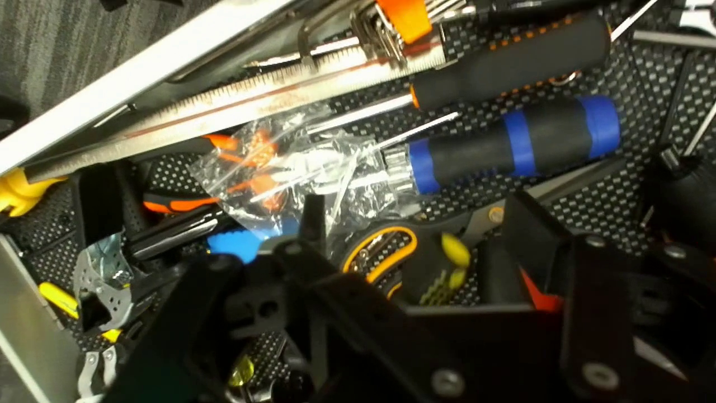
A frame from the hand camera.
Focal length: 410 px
Question: The surface at (479, 145) — depth? Roughly is fine. Answer in a sentence.
Answer: The camera is separated from the surface at (479, 145) by 10 inches.

Question: Please tell me the depth of the blue-banded screwdriver at pixel (519, 143) as seen from the camera. Roughly is fine. Answer in a sentence. Write "NOT_FOUND" for anything that's not in the picture.
Answer: The camera is separated from the blue-banded screwdriver at pixel (519, 143) by 10 inches.

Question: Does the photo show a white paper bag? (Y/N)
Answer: N

